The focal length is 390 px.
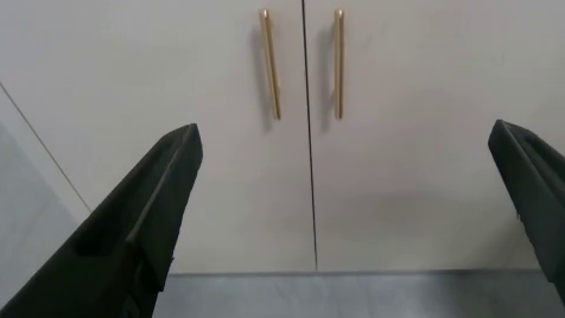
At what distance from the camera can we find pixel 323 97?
0.537 metres

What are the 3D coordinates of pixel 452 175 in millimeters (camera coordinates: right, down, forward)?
(289, 27, 638)

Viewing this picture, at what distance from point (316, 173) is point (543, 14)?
1.272 feet

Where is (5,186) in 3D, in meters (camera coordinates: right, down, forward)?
(-0.407, 0.041, 0.614)

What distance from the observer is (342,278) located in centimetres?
99.7

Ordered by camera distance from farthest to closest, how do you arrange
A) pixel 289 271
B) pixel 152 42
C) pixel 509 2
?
pixel 289 271, pixel 152 42, pixel 509 2

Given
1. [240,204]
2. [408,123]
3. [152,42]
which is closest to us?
[152,42]

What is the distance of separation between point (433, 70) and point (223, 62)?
27.2 cm

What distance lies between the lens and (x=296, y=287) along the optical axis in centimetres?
99.0

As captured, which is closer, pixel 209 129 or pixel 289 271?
pixel 209 129

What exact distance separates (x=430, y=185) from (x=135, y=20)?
0.512m

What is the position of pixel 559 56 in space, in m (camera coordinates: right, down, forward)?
(0.355, -0.132, 0.464)

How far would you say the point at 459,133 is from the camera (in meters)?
0.569

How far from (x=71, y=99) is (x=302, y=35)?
0.335 meters

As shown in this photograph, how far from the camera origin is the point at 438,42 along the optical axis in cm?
46.1

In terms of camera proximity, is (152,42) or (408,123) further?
(408,123)

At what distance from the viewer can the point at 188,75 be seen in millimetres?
521

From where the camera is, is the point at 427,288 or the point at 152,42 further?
the point at 427,288

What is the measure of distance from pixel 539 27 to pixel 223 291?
0.872 m

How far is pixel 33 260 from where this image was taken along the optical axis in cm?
66.7

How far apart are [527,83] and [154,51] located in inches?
19.33

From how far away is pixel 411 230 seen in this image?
0.757 m

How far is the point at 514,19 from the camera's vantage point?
432mm
